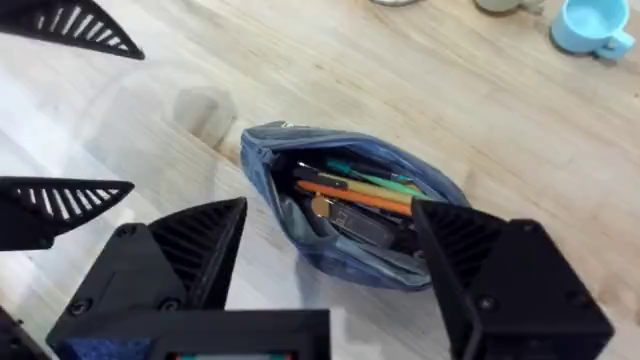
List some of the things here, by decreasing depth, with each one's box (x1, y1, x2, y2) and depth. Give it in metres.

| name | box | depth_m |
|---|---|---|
| light blue cup | [551, 0, 635, 59] | 0.358 |
| green pen | [327, 160, 430, 200] | 0.338 |
| green pen | [328, 159, 411, 184] | 0.335 |
| yellow pencil | [318, 173, 412, 205] | 0.332 |
| orange pen | [297, 180, 411, 216] | 0.330 |
| blue pencil case | [241, 122, 470, 292] | 0.310 |

